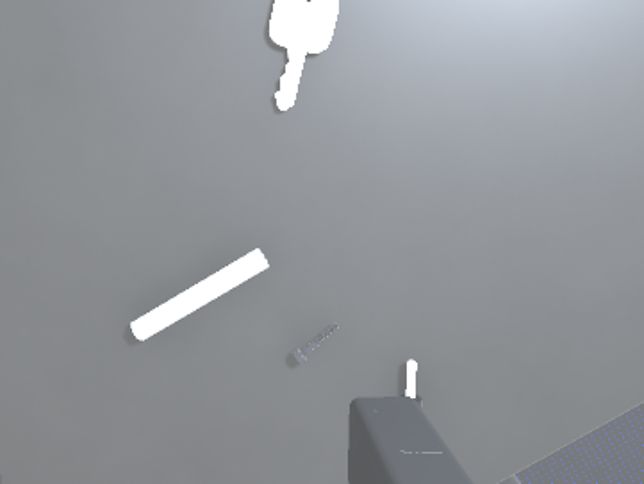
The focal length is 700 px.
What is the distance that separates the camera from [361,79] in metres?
0.296

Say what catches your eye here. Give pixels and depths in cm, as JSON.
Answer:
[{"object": "key", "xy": [300, 29], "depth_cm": 28.6}]

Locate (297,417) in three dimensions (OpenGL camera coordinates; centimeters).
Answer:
(-1.2, -8.2, -32.2)

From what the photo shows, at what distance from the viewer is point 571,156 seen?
0.314 m

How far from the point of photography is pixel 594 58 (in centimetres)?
30.7

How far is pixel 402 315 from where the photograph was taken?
12.55 inches

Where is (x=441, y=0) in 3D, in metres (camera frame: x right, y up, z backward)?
(0.046, 0.095, -0.294)

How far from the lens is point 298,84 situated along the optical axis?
0.962 feet

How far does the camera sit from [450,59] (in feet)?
0.982

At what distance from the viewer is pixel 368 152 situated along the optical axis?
302 millimetres

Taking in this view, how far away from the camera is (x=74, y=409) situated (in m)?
0.308
